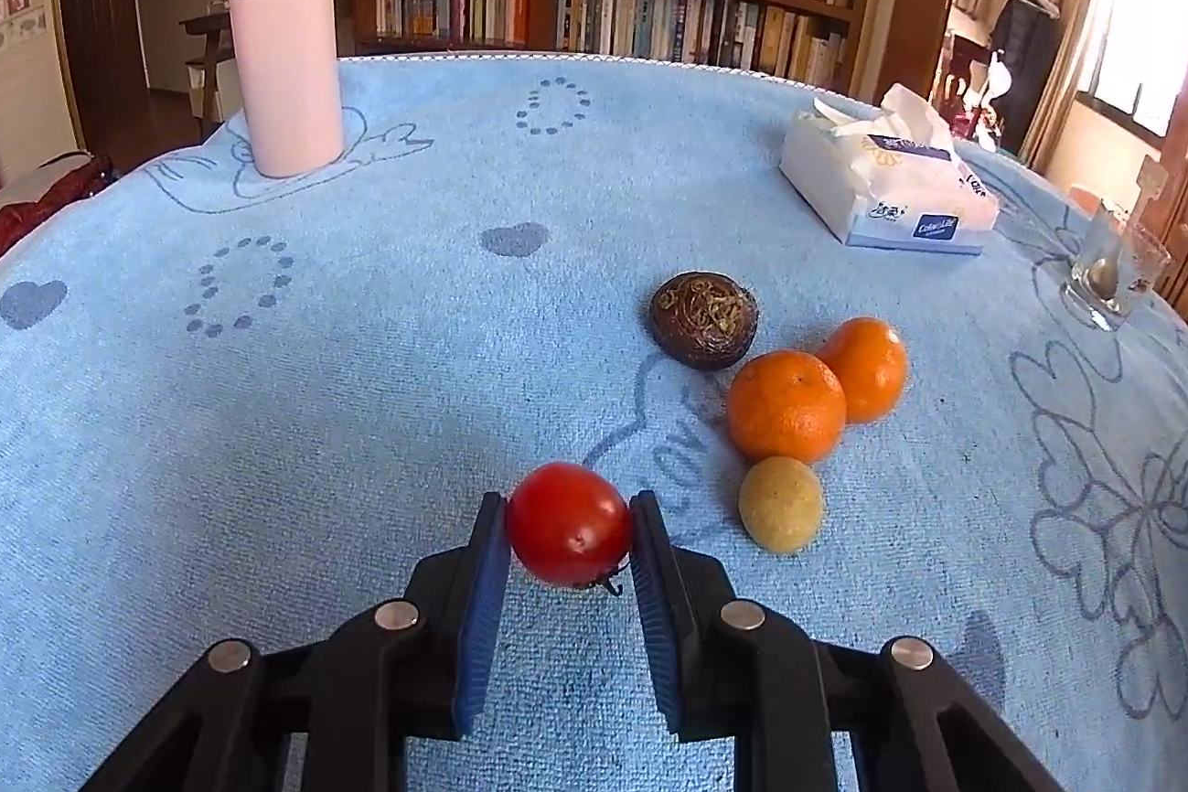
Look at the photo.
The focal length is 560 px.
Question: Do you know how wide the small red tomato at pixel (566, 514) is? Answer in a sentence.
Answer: My estimate is 1.0 inches.

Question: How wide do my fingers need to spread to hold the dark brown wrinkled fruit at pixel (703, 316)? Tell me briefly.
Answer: Around 1.6 inches across.

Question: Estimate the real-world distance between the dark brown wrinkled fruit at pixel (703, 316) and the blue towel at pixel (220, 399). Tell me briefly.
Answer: Estimated: 6.8 inches.

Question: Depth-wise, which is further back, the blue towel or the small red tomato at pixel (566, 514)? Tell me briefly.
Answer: The blue towel.

